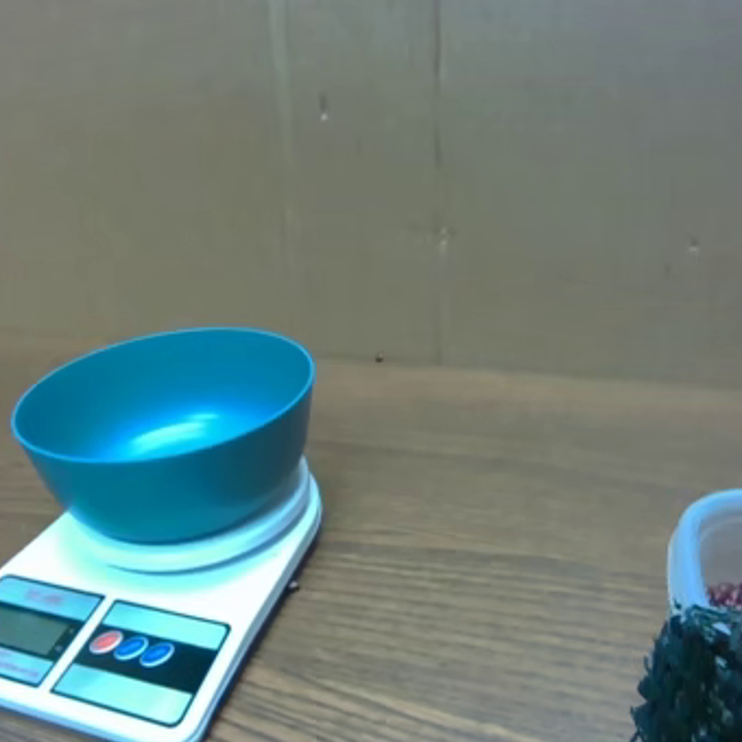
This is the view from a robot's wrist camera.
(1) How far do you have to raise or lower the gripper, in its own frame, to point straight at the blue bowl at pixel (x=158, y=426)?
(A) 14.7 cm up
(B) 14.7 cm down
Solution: B
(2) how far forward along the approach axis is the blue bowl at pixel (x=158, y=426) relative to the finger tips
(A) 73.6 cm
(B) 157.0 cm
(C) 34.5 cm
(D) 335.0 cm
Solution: C
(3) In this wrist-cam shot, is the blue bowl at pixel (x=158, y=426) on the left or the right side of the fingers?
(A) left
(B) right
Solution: A
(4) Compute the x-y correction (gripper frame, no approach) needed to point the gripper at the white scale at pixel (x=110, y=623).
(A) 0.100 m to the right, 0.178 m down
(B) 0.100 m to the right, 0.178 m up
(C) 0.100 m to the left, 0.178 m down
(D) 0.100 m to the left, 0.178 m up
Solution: C
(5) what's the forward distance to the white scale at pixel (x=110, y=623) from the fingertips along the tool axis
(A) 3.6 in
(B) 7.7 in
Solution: B
